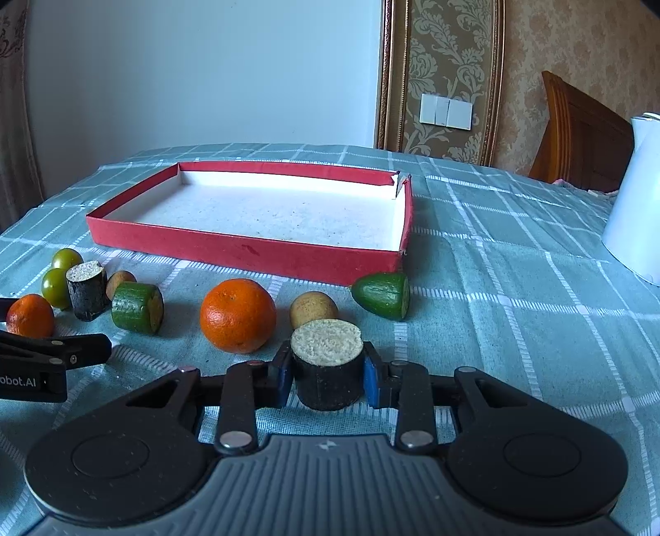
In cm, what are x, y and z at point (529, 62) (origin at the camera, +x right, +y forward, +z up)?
(72.1, 71.9, 75.5)

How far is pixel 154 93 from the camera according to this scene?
72.1 cm

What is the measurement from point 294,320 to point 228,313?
39mm

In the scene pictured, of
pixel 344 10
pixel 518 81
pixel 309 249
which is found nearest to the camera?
pixel 309 249

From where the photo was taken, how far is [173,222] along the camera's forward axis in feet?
1.01

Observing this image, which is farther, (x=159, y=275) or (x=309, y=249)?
(x=159, y=275)

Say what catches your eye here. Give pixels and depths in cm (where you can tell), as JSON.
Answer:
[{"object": "dark cut cylinder", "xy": [327, 371], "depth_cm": 11.8}, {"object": "wooden chair", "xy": [578, 139]}]

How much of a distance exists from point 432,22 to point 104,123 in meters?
1.07

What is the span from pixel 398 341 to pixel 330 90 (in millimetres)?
844

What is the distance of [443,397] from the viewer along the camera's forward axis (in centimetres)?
8.3

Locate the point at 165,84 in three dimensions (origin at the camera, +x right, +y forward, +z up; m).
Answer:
(-0.493, 0.713, 0.578)

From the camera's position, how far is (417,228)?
31.6 cm

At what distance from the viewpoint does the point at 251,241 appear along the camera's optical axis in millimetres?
217

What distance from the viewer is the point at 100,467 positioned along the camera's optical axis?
38mm

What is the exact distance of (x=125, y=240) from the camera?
25.1 centimetres

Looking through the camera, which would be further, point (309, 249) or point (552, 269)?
point (552, 269)

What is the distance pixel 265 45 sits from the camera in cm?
69.3

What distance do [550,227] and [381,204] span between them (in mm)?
259
